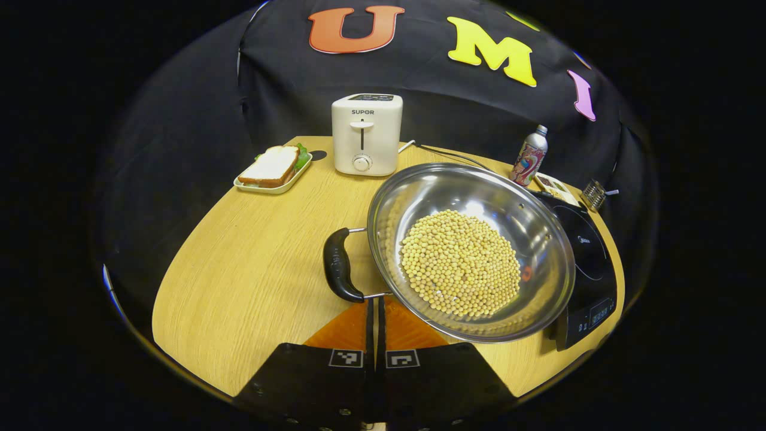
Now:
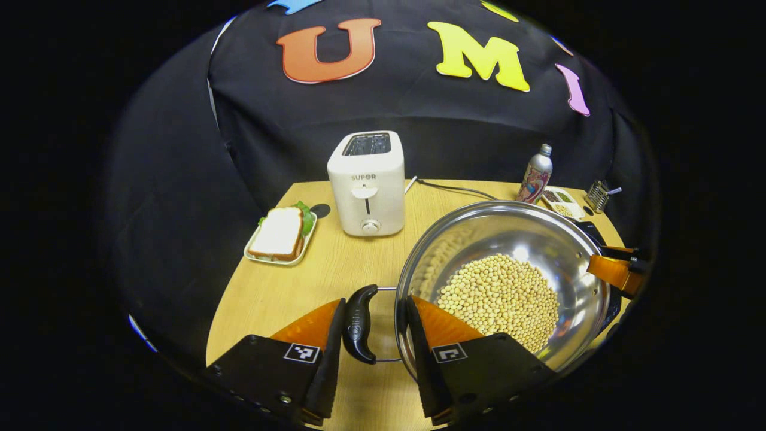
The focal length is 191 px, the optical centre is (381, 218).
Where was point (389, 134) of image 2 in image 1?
[393, 96]
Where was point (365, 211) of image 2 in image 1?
[359, 147]
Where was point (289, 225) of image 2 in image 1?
[283, 159]
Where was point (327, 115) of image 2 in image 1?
[340, 80]
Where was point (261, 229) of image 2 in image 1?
[256, 162]
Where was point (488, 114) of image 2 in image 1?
[491, 98]
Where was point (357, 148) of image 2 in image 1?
[362, 98]
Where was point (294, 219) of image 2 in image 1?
[290, 154]
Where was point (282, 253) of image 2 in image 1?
[271, 179]
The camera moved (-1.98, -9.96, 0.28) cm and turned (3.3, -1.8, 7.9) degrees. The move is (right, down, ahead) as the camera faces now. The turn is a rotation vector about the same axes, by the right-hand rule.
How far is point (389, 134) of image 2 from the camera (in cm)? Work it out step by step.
In image 1: (393, 96)
Lens distortion: too large to triangulate
Estimated depth ≈ 38.3 cm
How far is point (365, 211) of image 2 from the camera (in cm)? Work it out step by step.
In image 1: (359, 147)
Lens distortion: too large to triangulate
Estimated depth ≈ 30.4 cm
